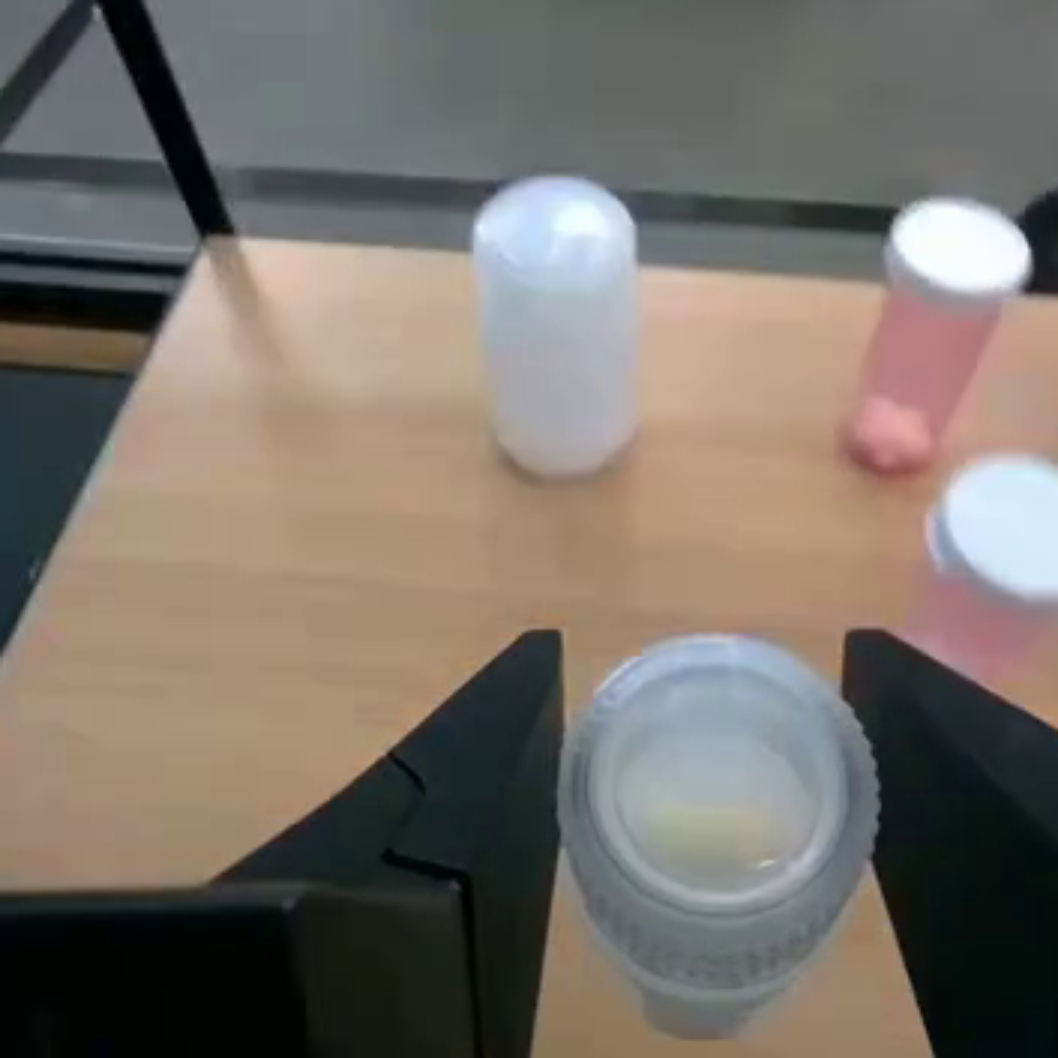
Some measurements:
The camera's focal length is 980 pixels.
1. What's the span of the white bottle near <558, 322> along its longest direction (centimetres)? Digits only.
7
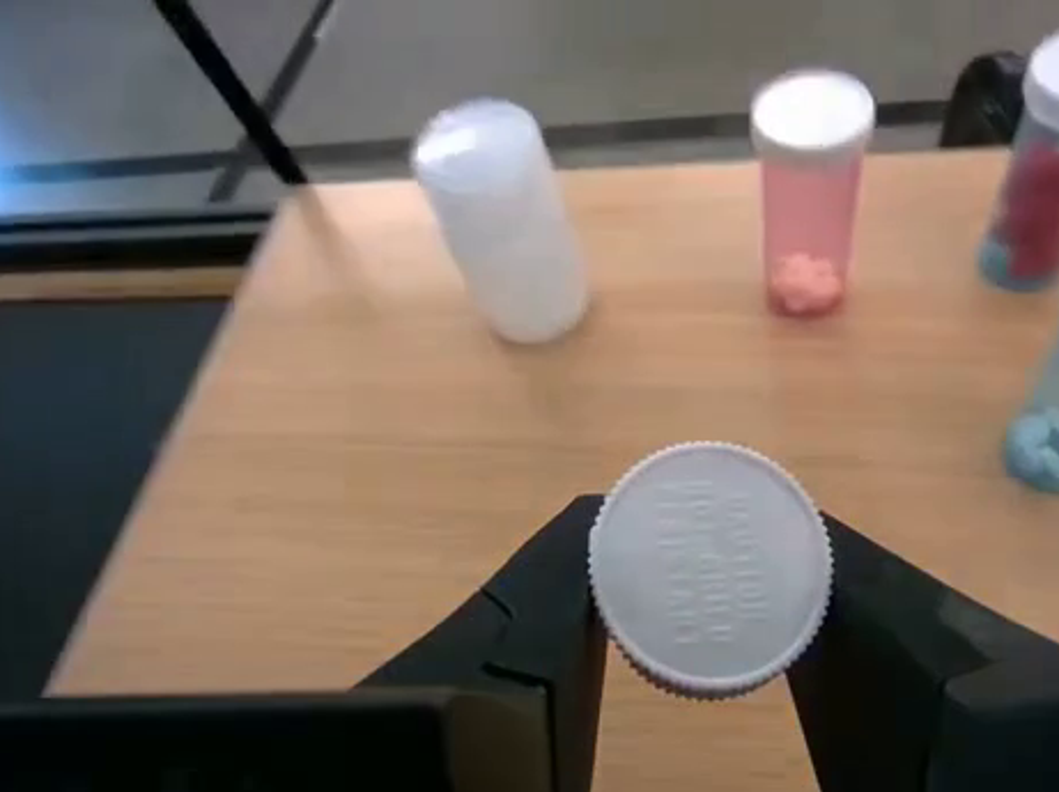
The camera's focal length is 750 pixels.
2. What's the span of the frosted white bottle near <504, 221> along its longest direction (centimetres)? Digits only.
7
